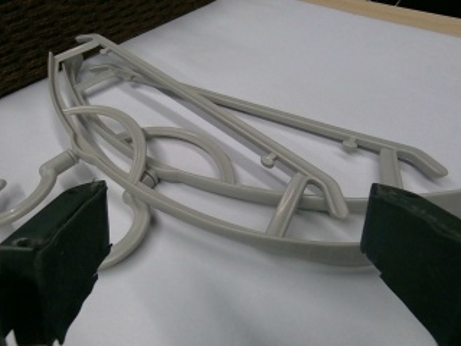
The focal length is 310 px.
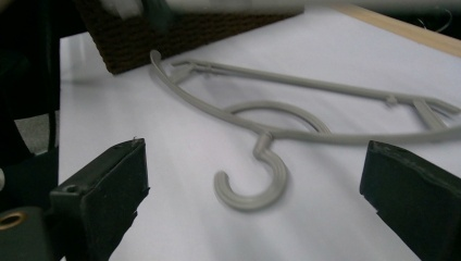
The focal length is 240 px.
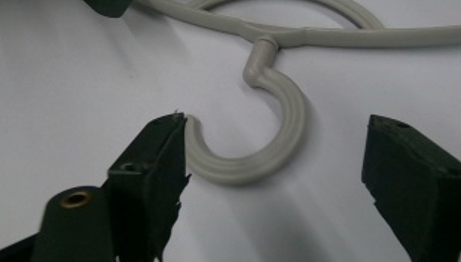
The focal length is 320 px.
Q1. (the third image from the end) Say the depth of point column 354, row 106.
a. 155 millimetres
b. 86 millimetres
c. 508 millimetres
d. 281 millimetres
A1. d

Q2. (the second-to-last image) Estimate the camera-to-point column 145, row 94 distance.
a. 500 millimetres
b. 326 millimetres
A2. b

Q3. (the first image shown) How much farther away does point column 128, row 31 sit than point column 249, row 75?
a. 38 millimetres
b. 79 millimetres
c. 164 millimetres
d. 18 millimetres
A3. b

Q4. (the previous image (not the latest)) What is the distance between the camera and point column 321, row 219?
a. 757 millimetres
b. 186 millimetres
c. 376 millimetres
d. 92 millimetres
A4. b

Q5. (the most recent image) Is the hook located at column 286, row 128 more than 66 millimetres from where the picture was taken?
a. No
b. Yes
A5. b

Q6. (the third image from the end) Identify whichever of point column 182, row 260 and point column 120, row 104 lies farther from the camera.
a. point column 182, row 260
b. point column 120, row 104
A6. b

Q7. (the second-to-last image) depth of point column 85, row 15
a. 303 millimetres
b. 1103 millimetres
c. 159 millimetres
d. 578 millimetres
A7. a

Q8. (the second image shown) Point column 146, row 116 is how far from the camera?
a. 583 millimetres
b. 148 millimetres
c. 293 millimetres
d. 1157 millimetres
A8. c

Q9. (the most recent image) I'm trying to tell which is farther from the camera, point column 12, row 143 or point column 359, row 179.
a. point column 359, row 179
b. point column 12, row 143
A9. b

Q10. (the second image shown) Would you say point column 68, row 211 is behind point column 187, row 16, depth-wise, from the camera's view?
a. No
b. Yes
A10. a

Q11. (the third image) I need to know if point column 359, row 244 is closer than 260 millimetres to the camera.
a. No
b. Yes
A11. b

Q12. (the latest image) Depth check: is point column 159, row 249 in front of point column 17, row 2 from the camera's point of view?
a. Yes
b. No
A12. a

